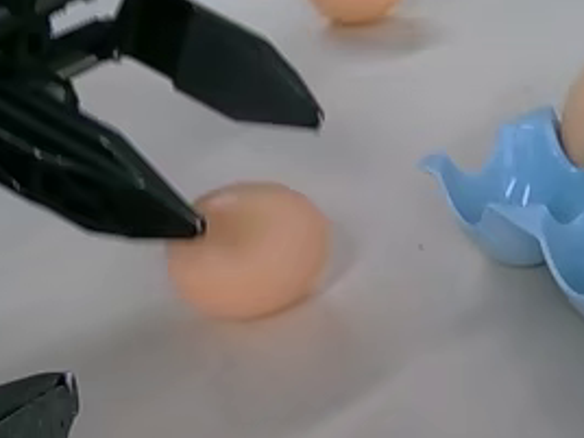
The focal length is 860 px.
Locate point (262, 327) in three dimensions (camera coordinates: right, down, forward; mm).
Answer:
(-8, 32, 249)

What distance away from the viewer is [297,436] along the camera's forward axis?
0.698ft

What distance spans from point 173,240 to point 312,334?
48mm

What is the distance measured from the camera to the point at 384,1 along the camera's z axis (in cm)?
42.5

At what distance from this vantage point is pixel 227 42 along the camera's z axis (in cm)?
27.6

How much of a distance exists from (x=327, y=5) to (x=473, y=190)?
187mm

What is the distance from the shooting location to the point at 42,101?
0.712ft

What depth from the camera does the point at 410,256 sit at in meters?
0.272

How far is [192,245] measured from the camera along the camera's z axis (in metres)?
0.242

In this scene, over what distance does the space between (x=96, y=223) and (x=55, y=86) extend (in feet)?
0.125

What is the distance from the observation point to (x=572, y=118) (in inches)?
10.62

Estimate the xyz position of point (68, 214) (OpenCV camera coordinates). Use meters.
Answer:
(-0.056, 0.000, 0.221)

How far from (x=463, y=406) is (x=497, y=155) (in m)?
0.089

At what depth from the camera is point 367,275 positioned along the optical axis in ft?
0.870

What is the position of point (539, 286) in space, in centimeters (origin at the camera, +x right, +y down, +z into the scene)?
(7.5, 2.1, 25.5)

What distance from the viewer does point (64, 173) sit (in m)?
0.211
